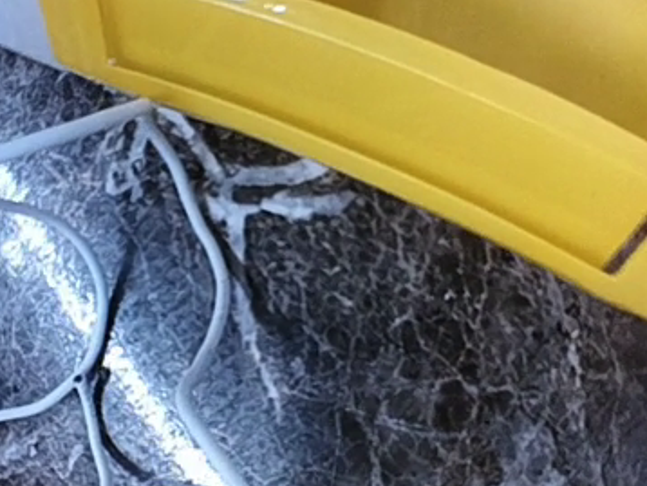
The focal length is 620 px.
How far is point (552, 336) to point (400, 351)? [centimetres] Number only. 3.1
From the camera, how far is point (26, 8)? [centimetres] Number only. 9.9
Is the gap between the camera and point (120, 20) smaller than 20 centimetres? Yes.
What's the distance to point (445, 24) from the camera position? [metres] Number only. 0.119
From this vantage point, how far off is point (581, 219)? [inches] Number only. 3.2
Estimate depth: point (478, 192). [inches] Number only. 3.4
